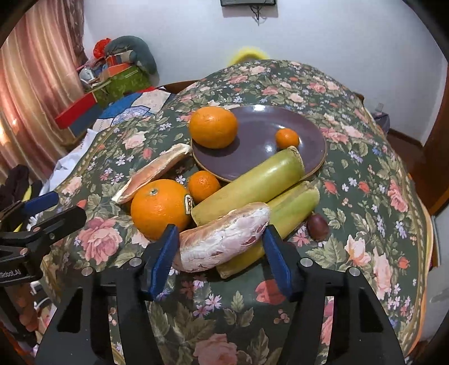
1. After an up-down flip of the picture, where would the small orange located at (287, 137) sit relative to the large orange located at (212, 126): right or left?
right
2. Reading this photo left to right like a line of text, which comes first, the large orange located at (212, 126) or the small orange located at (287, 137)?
the large orange
